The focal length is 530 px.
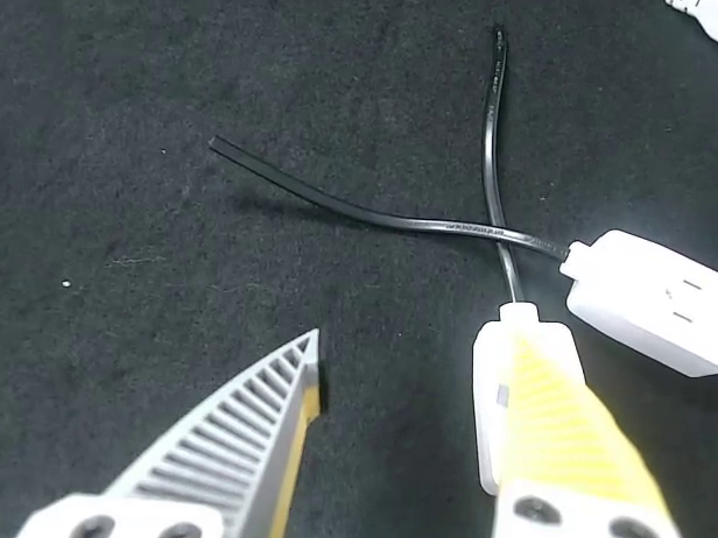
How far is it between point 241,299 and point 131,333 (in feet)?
0.12

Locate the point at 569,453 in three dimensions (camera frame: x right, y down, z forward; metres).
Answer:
(0.035, 0.031, 0.090)

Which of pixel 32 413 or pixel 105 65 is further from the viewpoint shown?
pixel 105 65

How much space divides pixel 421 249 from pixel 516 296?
3.6cm

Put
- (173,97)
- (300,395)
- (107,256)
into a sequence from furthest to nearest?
(173,97) > (107,256) > (300,395)

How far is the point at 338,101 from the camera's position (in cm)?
21.1

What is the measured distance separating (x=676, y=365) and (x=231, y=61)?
0.20 metres

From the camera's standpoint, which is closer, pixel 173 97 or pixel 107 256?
pixel 107 256

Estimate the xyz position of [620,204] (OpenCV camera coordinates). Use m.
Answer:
(0.097, -0.024, 0.199)

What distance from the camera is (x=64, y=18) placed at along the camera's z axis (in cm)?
22.2

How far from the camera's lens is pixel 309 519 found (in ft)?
0.52

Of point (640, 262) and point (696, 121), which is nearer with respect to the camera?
point (640, 262)

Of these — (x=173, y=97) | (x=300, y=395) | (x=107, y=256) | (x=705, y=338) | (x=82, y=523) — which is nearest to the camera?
(x=82, y=523)

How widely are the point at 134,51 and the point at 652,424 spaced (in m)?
0.24

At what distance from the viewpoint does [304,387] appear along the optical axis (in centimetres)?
11.1

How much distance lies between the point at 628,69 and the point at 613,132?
0.03 meters

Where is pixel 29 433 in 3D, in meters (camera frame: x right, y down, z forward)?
(-0.103, 0.052, 0.166)

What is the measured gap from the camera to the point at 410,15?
226mm

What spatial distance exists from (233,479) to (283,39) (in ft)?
0.62

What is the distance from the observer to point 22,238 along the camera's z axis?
188 millimetres

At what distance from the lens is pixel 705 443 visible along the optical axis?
17.1cm

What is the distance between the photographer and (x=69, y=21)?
221mm

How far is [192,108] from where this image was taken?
20.7 centimetres
